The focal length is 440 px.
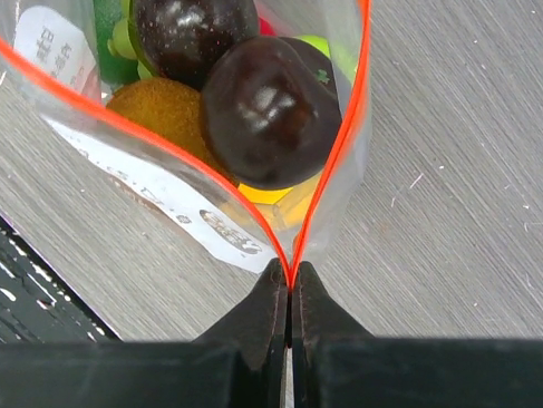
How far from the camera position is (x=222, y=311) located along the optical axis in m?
0.356

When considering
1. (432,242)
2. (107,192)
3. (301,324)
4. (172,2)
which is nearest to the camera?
(301,324)

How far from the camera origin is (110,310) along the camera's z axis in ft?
1.145

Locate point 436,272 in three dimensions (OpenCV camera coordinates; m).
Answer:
(0.142, 0.059, 0.367)

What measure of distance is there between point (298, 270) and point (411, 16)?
11.84 inches

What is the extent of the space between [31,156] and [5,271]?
90 mm

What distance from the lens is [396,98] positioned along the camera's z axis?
1.163 feet

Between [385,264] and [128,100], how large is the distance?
25.2 cm

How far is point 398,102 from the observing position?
35.5cm

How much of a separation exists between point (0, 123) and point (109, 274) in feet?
0.450

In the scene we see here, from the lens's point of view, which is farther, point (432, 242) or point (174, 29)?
point (432, 242)

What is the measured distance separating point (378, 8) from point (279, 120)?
0.786 ft

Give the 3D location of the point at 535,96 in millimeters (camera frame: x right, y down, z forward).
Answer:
(227, -93, 363)

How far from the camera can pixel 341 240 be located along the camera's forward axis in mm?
359

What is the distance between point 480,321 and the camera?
374 millimetres

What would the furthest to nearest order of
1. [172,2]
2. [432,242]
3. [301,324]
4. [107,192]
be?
[432,242] → [107,192] → [172,2] → [301,324]

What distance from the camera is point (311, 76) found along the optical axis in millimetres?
168

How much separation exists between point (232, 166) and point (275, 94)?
3.5 centimetres

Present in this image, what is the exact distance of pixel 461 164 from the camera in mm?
362

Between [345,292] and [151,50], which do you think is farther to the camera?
[345,292]

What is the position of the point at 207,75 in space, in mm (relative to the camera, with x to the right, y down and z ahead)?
(-26, -53, 182)

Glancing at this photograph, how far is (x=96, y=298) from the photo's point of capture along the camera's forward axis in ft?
1.140

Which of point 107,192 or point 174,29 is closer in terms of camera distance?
point 174,29
